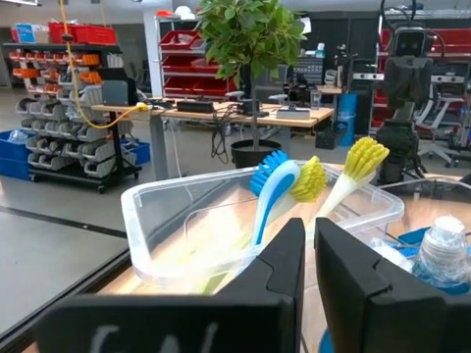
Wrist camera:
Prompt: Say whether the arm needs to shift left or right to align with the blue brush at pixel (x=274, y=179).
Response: My answer: left.

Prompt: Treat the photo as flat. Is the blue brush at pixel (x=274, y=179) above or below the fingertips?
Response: In the photo, the blue brush at pixel (x=274, y=179) is above the fingertips.

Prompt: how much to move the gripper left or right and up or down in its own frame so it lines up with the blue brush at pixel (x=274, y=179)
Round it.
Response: Shift 0.02 m left and 0.07 m down.

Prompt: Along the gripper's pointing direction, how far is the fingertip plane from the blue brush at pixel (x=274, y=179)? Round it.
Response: I'd say 0.26 m.

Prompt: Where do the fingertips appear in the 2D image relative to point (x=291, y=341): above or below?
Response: The fingertips appear above point (x=291, y=341) in the 2D image.

